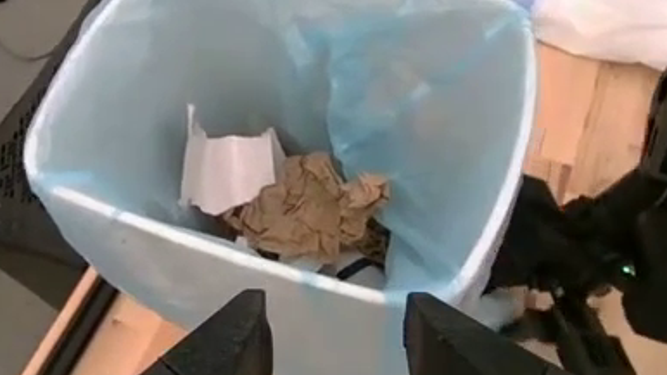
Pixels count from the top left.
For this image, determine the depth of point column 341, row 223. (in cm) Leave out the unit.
36.9
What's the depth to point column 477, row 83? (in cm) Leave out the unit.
30.6
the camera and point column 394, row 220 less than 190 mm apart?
no
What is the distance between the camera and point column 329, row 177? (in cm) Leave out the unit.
37.8
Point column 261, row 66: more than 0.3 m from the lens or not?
yes
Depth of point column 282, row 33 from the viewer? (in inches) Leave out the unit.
13.7
